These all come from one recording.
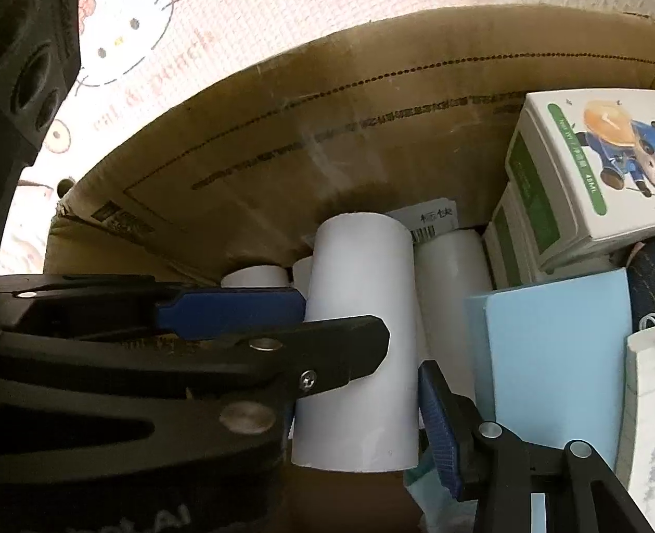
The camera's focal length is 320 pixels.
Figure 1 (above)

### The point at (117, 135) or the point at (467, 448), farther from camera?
point at (117, 135)

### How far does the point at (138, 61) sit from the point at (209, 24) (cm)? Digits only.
10.9

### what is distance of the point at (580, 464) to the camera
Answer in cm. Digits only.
4.7

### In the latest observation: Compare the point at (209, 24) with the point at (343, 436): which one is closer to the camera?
point at (343, 436)

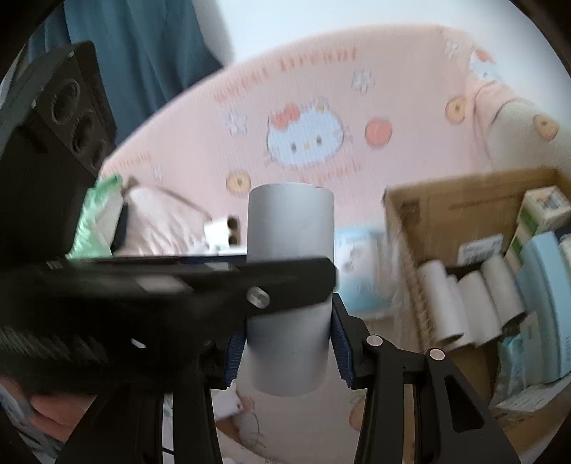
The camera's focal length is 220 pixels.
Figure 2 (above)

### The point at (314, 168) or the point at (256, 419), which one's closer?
point at (256, 419)

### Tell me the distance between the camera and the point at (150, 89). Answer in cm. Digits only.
48.6

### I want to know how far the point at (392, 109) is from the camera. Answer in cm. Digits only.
40.1

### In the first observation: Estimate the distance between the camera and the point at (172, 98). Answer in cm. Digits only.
31.7

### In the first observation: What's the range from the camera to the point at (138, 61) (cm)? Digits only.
29.8

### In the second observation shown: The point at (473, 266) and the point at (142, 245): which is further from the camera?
point at (142, 245)

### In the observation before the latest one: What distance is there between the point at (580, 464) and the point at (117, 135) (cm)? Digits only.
48.3

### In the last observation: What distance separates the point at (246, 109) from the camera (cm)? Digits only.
47.2

